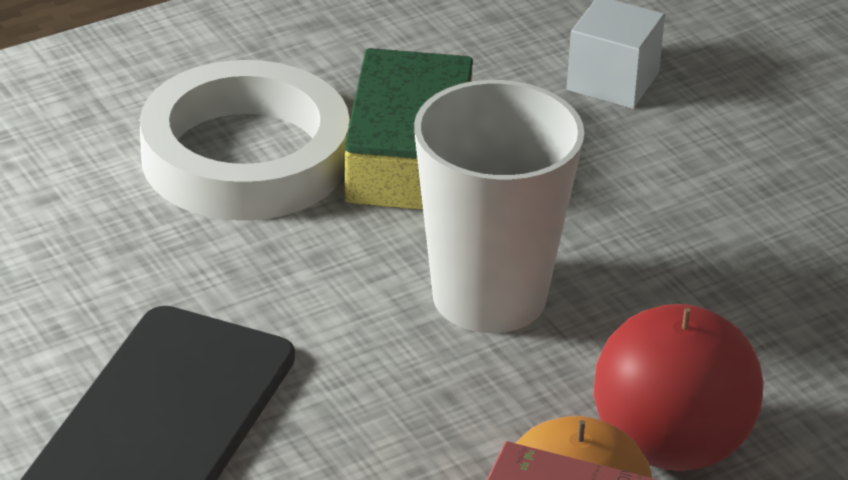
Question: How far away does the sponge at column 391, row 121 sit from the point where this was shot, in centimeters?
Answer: 129 cm

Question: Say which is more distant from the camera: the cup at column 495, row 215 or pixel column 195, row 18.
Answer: pixel column 195, row 18

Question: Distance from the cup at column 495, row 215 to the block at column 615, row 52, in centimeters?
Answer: 21 cm

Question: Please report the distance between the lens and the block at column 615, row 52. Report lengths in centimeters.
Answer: 135 cm

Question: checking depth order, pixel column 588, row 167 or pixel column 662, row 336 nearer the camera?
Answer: pixel column 662, row 336

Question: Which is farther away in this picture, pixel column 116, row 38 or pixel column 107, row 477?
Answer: pixel column 116, row 38

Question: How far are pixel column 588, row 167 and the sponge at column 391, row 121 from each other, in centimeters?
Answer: 11 cm

